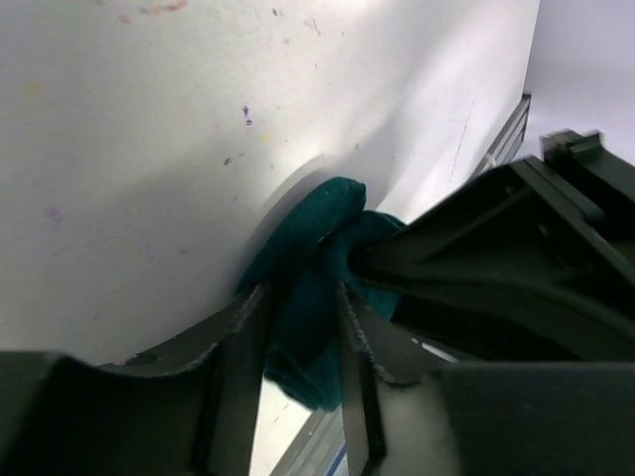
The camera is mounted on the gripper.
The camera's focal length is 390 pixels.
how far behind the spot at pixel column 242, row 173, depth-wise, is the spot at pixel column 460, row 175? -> 23.1 centimetres.
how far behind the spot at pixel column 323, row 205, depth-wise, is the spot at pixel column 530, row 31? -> 27.9 centimetres.
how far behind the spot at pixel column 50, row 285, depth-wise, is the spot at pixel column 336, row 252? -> 7.6 centimetres.
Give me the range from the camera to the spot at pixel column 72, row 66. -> 8.0 centimetres.
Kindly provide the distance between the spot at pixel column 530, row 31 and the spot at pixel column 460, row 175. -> 22.0 centimetres.
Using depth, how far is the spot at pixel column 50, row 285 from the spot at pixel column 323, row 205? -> 9.6 centimetres.
